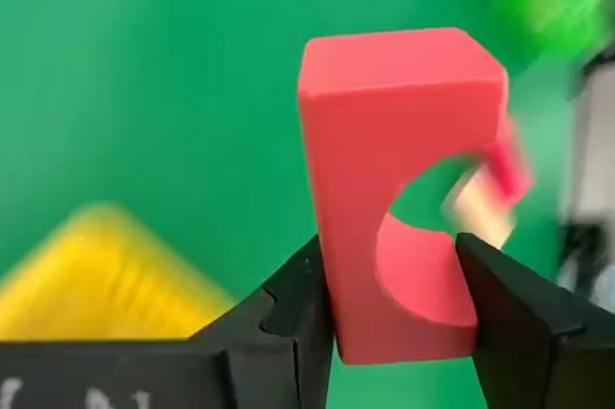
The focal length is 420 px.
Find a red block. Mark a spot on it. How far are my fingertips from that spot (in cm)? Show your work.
Where the fingertips would meet: pixel (394, 254), depth ≈ 11.0 cm
Red block: pixel (402, 91), depth ≈ 5.7 cm
Forward = object depth - fingertip depth = 5.7 - 11.0 = -5.3 cm
Right of the fingertips ≈ -0.4 cm
Down from the fingertips ≈ -3.1 cm
Distance = √(forward² + right² + down²) = √((-5.3)² + (-0.4)² + (-3.1)²) = 6.2 cm
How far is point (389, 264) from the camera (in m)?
0.084
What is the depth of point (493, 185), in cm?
34.2
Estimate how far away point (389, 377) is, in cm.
26.2
